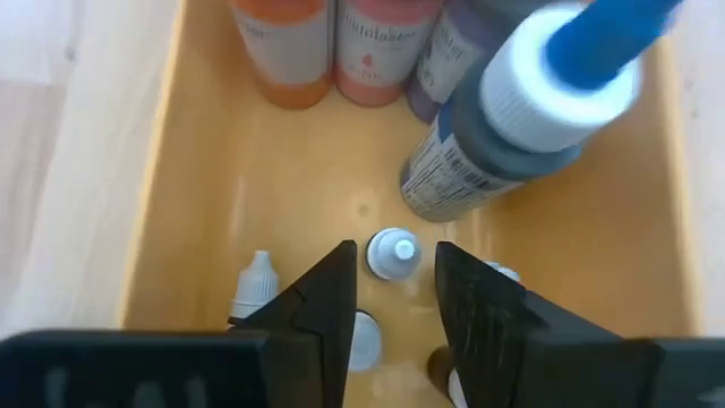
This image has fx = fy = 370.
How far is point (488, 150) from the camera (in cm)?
8.8
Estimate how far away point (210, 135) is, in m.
0.142
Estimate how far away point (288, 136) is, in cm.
16.4
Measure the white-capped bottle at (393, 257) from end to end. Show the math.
True size ~ 1.8 cm
Opposite edges: (393, 228), (393, 280)
Size in the image = 280 - 228 = 52 px
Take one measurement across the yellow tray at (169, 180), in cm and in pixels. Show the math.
True size ~ 14.1 cm
Opposite edges: (146, 191), (688, 240)
Size in the image = sqrt((688 - 146)**2 + (240 - 191)**2) = 544 px
